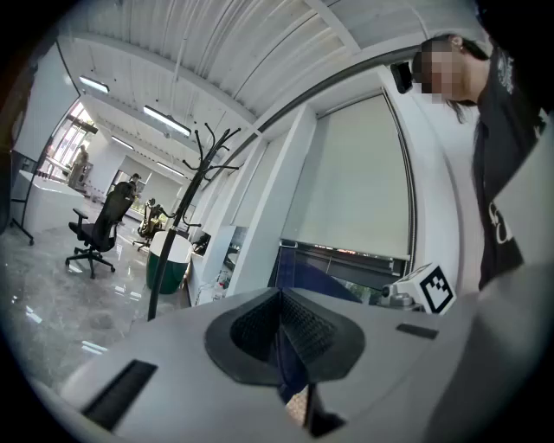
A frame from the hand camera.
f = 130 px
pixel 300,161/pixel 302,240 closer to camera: pixel 302,240
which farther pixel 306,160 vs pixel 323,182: pixel 306,160
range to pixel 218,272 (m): 1.51
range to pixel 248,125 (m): 1.81
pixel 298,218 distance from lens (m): 0.91
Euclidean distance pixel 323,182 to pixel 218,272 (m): 1.55
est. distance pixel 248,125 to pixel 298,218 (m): 1.89
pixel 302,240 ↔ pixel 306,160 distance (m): 0.74
